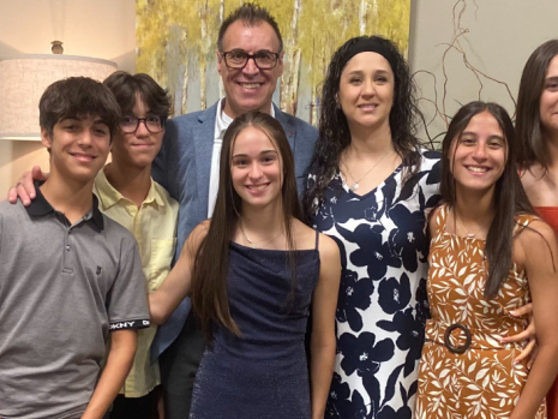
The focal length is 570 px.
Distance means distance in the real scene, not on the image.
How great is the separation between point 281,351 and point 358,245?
372 millimetres

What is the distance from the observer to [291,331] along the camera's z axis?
1537 mm

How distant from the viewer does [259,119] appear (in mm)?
1584

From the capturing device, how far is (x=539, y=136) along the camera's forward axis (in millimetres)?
1664

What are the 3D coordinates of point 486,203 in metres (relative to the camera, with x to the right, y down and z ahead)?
(0.56, -0.02, 1.53)

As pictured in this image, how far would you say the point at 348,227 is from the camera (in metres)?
1.65

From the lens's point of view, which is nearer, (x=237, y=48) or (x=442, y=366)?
(x=442, y=366)

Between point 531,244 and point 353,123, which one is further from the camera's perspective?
point 353,123

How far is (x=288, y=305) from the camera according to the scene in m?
1.52

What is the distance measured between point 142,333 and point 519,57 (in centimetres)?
188

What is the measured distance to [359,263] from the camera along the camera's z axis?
1.64 metres

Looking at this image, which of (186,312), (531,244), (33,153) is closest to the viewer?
(531,244)

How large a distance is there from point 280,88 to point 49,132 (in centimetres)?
125

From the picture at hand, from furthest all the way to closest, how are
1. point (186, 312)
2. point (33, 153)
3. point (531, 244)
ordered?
point (33, 153) → point (186, 312) → point (531, 244)

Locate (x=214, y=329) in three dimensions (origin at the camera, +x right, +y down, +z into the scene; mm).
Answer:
(-176, 327, 1561)

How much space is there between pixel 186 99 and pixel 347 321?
1418mm

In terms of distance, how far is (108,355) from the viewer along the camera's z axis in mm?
1551

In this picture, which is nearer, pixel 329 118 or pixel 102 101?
pixel 102 101

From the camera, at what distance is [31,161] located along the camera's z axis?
268cm

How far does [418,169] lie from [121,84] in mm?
938

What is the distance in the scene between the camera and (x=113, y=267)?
1.53 m

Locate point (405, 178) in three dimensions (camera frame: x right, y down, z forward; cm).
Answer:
(38, -9, 169)

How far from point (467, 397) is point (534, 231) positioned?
1.52ft
